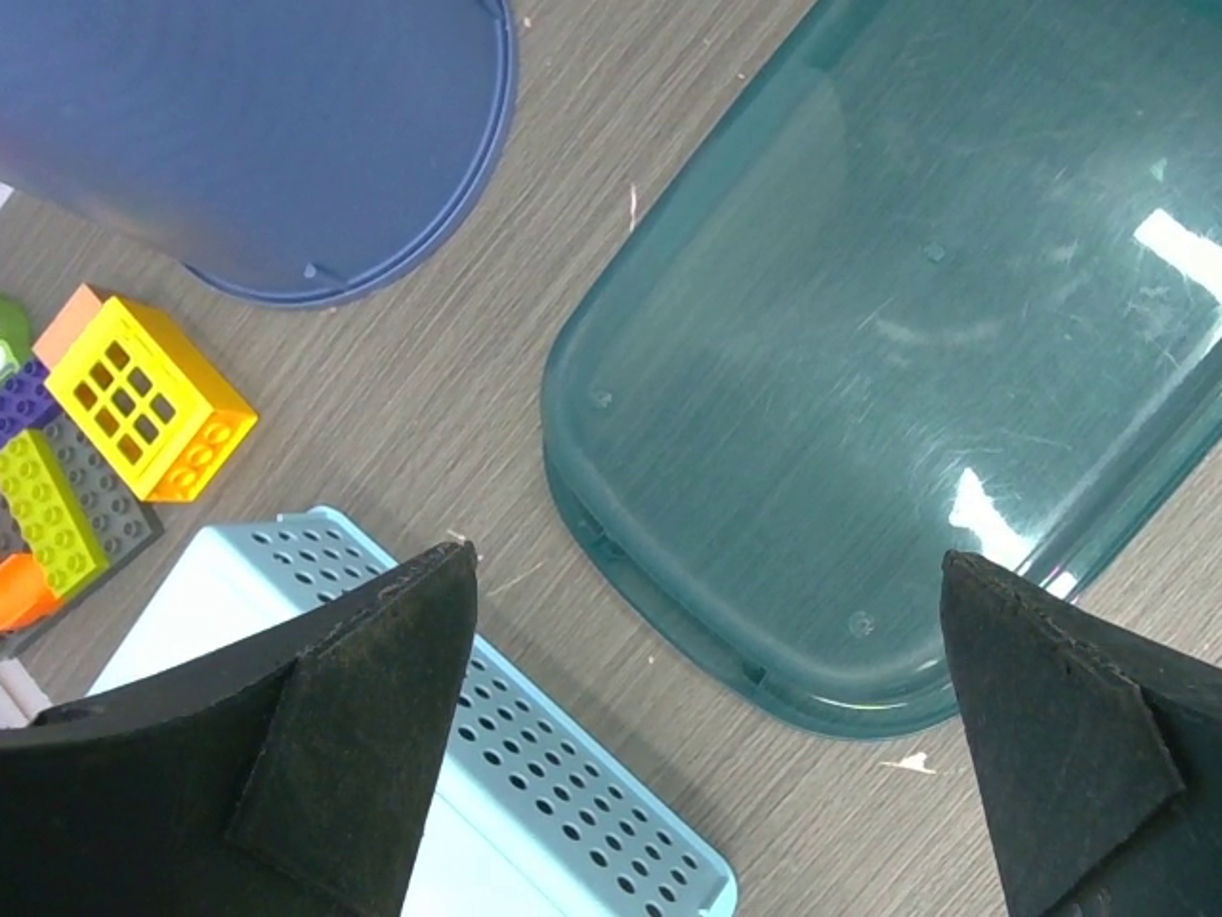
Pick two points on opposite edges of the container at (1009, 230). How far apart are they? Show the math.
Physical span ≈ 25.9 cm
Edges: (749, 88), (1189, 467)
Span in the image = √((1189 − 749)² + (467 − 88)²) = 581 px
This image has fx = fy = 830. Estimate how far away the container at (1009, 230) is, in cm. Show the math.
Depth = focal length × physical span ÷ span in the image = 830 × 25.9 ÷ 581 = 37.0 cm
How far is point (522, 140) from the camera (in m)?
0.428
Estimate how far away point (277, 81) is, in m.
0.318
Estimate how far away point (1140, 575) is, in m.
0.345
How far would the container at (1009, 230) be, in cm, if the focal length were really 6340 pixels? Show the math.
Depth = focal length × physical span ÷ span in the image = 6340 × 25.9 ÷ 581 = 282.6 cm
